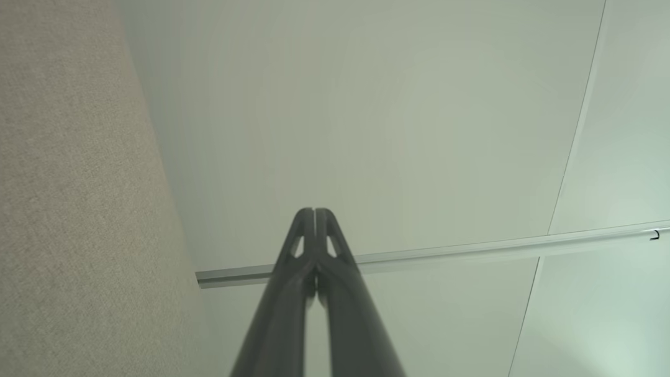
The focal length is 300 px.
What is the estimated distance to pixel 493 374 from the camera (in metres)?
1.100

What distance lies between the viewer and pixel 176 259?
14.76 inches

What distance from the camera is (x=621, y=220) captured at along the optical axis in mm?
890

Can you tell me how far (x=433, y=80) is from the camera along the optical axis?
0.674m

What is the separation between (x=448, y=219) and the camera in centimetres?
82.6

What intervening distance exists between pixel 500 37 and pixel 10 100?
0.779 metres

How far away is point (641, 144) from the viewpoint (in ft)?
2.622

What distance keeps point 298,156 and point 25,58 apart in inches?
20.91

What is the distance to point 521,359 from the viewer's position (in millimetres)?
1084

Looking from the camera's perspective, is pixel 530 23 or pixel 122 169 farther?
pixel 530 23

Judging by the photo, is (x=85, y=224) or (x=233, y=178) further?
(x=233, y=178)

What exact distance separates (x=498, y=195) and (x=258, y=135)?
0.632m

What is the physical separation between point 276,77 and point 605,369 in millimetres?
1535

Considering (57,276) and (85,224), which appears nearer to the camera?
(57,276)

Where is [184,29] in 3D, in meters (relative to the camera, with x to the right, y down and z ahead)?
(-0.292, -0.309, 0.574)

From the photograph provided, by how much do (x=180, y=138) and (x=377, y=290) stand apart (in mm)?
652

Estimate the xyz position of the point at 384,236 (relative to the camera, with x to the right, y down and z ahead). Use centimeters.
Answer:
(13.0, 13.0, 82.2)

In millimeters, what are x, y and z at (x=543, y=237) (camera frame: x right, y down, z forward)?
(594, 141, 882)

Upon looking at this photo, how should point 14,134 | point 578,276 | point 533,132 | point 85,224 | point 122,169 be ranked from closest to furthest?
1. point 14,134
2. point 85,224
3. point 122,169
4. point 533,132
5. point 578,276

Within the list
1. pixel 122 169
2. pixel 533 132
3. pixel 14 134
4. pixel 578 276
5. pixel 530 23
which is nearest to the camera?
pixel 14 134

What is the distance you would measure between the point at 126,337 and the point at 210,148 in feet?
1.591

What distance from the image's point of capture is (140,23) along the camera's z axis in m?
0.557

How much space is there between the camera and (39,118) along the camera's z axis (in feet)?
0.635
